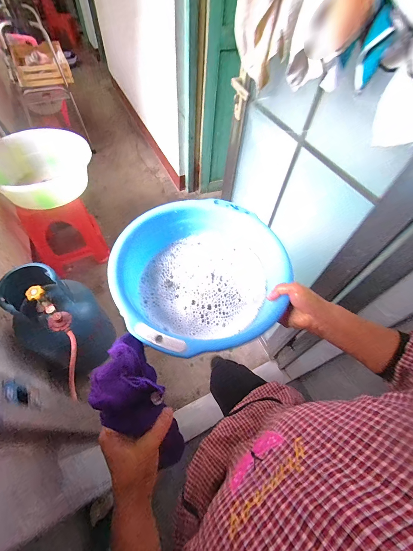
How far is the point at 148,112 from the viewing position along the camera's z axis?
6.474 ft

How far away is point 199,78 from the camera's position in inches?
49.21

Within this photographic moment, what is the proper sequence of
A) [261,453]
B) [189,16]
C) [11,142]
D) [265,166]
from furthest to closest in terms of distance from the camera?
1. [11,142]
2. [189,16]
3. [265,166]
4. [261,453]

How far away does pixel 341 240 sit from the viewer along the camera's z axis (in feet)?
2.22

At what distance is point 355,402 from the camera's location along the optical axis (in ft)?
0.76

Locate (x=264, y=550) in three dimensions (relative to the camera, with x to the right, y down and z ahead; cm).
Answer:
(3.9, 18.6, 16.7)

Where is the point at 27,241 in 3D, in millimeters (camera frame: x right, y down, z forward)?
(-1015, -195, 1399)

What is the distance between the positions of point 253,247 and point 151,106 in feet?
6.33

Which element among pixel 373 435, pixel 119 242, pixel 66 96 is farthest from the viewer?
pixel 66 96

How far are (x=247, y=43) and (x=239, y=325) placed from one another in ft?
2.11

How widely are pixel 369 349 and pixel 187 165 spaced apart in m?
1.68

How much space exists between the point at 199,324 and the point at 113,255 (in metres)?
0.21

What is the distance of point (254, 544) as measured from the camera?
17.4cm

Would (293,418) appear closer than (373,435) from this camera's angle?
No

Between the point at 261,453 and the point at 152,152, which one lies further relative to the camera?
the point at 152,152

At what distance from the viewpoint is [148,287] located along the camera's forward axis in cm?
52.0

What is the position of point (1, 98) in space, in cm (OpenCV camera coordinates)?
(-162.1, -140.2, 194.8)

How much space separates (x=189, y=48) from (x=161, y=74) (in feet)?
2.27

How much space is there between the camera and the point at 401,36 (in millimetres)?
330

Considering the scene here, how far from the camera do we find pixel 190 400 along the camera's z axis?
1234mm

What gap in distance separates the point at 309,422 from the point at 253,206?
2.886 feet

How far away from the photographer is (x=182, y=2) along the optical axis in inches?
39.45

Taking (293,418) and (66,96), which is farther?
(66,96)
